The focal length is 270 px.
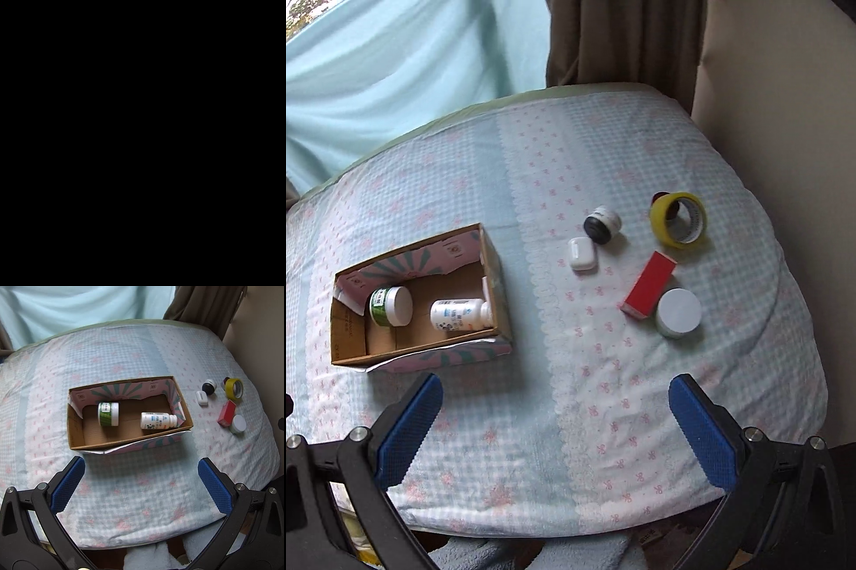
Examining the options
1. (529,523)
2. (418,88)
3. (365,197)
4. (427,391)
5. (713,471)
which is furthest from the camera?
(418,88)

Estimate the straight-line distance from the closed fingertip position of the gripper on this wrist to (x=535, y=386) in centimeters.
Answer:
27.8

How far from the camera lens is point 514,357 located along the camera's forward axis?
397 mm

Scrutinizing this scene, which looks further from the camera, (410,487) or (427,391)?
(410,487)

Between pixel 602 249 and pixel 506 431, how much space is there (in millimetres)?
335

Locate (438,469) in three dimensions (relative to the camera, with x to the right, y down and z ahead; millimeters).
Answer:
(-209, 298, 320)

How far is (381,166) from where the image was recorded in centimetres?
58.6

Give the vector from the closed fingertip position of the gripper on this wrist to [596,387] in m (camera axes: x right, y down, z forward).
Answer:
(0.045, 0.107, 0.247)

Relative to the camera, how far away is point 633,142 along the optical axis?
21.62 inches

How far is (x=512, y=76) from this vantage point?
2.509 feet

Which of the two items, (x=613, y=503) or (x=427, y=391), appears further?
(x=613, y=503)

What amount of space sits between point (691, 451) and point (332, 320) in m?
0.629

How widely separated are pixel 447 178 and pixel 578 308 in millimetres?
426

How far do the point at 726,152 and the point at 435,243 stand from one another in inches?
34.17

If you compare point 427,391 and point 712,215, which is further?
point 712,215

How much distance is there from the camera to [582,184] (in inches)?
19.99

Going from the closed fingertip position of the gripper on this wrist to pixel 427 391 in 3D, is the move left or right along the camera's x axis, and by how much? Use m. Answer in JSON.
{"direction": "left", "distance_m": 0.050}

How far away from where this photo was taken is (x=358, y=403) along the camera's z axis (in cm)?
36.1

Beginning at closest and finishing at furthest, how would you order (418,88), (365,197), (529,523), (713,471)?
(713,471) → (529,523) → (365,197) → (418,88)

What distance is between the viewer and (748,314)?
393 mm

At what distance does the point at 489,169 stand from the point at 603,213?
29.3cm

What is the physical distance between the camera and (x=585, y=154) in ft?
1.764

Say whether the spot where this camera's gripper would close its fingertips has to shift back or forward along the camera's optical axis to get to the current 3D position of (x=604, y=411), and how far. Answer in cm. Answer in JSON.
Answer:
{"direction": "forward", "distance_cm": 23.1}

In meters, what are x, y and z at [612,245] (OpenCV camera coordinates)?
(0.073, -0.069, 0.459)

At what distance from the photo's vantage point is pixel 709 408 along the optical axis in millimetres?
82

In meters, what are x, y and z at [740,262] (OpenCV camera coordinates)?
(0.318, -0.046, 0.431)

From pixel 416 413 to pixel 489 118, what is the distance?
74.5cm
